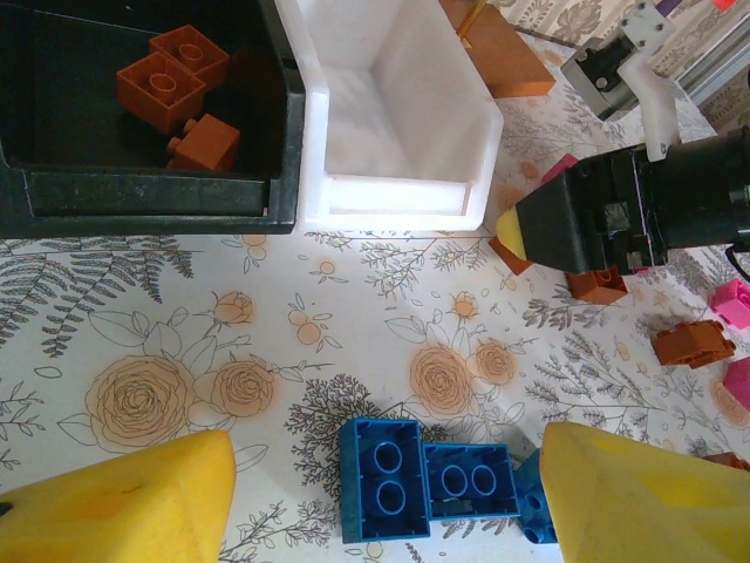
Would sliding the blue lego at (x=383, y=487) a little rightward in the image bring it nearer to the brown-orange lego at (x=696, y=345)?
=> yes
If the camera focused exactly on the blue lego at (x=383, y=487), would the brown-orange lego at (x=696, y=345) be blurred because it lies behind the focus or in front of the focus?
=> behind the focus
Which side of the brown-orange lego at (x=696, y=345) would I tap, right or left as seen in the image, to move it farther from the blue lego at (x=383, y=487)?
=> left
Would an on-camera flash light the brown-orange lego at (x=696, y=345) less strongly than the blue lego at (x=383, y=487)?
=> yes
